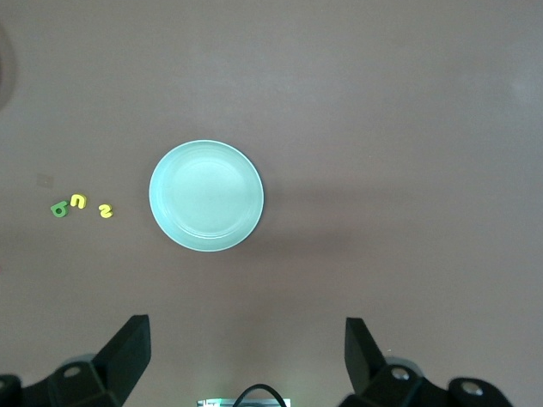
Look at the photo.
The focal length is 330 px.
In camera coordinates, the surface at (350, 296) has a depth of 0.647 m.
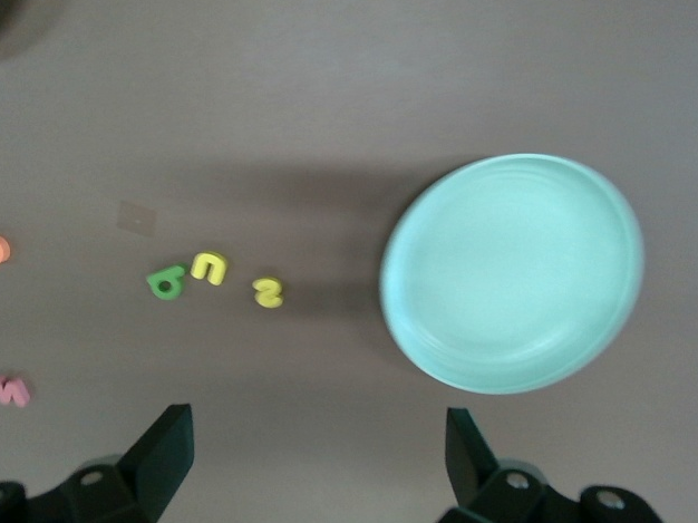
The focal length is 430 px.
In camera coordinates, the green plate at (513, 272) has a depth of 0.352 m.
